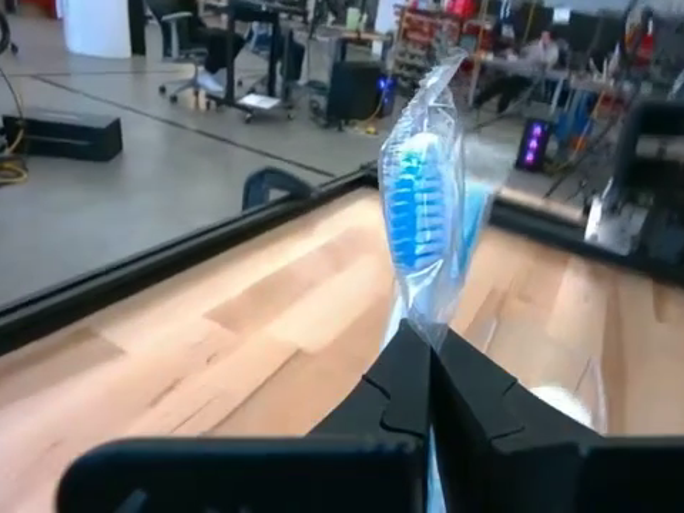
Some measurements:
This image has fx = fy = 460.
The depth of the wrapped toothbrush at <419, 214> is 0.1 m.
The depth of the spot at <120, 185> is 2.7 m.
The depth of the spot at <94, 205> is 2.4 m.
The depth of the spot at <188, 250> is 0.4 m.
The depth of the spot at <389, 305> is 0.4 m.
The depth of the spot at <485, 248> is 0.5 m.
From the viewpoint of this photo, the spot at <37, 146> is 2.9 m away.
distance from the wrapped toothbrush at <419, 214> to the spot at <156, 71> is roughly 6.2 m
